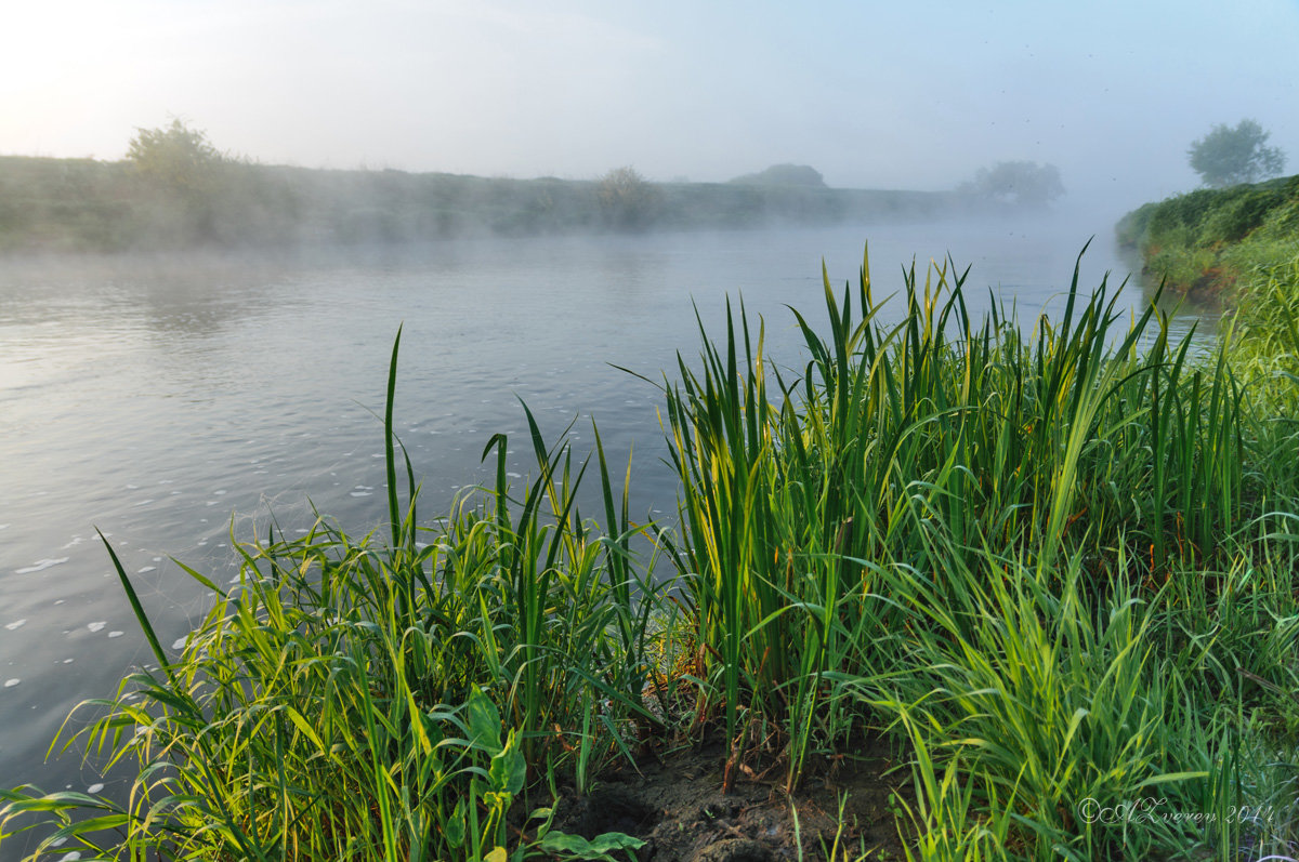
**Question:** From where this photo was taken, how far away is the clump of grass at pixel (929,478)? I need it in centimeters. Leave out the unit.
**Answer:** 188

